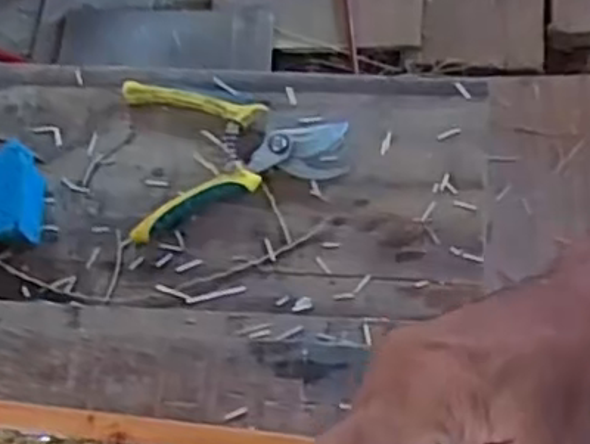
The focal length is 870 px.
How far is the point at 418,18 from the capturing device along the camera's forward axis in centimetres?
159.6

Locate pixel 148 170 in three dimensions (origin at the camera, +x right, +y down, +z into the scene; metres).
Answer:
(-0.118, -0.041, 0.701)

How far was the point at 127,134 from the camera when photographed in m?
0.710

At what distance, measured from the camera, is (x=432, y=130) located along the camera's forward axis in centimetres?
70.8

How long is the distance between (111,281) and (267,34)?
957 mm

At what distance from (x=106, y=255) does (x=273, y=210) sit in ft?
0.442

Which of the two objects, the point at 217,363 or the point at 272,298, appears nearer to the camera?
the point at 217,363

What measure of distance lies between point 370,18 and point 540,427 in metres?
1.359

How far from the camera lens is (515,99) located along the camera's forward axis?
59.61 inches

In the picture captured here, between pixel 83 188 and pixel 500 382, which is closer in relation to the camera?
pixel 500 382

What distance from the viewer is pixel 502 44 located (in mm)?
1581

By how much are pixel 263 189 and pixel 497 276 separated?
78.5 cm

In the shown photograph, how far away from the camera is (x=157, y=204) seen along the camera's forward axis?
689 mm

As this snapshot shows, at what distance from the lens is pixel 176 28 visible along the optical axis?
1.521 metres

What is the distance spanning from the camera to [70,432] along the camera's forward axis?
1.725 ft

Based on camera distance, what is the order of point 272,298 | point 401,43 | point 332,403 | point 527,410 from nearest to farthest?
point 527,410 → point 332,403 → point 272,298 → point 401,43

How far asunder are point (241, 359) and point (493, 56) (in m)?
1.145

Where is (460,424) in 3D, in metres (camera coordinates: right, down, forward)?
(0.056, 0.069, 0.291)

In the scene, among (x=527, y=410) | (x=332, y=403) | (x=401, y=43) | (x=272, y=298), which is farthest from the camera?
(x=401, y=43)

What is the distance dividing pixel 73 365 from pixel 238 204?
188 mm

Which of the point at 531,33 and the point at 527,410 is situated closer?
the point at 527,410

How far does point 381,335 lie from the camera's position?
2.041 ft

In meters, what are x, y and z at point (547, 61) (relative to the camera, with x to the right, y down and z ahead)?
(0.464, -0.294, 1.595)
